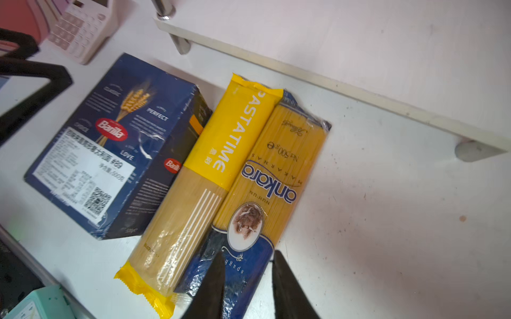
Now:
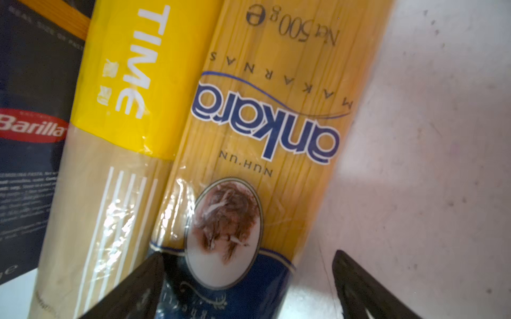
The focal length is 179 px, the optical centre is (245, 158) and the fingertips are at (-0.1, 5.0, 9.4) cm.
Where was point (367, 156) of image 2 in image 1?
[308, 205]
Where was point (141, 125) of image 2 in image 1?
[222, 175]
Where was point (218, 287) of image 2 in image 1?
[239, 250]
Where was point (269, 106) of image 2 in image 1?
[271, 177]
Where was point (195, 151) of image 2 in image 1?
[239, 188]
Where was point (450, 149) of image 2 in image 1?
[339, 208]
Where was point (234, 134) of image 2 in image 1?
[256, 185]
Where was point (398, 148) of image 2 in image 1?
[320, 204]
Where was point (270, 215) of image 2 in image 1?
[266, 220]
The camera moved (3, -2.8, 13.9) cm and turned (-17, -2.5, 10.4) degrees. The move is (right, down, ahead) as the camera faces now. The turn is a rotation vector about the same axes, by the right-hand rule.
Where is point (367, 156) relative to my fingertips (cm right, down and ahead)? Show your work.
Match in image 1: (308, 205)
Lens distortion: small
Corrected for the turn = (308, 205) rotated by (17, 2.5, -10.4) degrees = (318, 139)
Shift in x = 318 − 367 = -49 px
Pixels from centre = 318 − 245 = 73 px
Depth = (focal length × move right − pixels from centre × move ahead) / shift = (179 × 3 − 73 × 13.9) / (-49) = (537 − 1014.7) / (-49) = -477.7 / (-49) = 9.7 cm
Right of the camera = (x − centre x) × depth / focal length = (367 − 245) × 9.7 / 179 = 6.6 cm
Down from the camera = (y − centre y) × depth / focal length = (156 − 158) × 9.7 / 179 = -0.1 cm
From the fingertips = (right, down, depth) − fingertips = (6.6, -0.1, 9.7) − (-0.1, 5.0, 9.4) = (6.7, -5.1, 0.3) cm
Between the fingers? no
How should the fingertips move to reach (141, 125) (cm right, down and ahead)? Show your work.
Match in image 1: (222, 175)
Lens distortion: small
Corrected for the turn = (222, 175) rotated by (17, 2.5, -10.4) degrees = (228, 125)
Shift in x = 228 − 141 = 87 px
Pixels from centre = 228 − 245 = -17 px
Depth = (focal length × move right − pixels from centre × move ahead) / shift = (179 × 3 − (-17) × 13.9) / 87 = (537 − (-236.3)) / 87 = 773.3 / 87 = 8.9 cm
Right of the camera ≈ -5.1 cm
Down from the camera ≈ -1.5 cm
From the fingertips = (right, down, depth) − fingertips = (-5.1, -1.5, 8.9) − (-0.1, 5.0, 9.4) = (-5.0, -6.5, -0.5) cm
Between the fingers? no
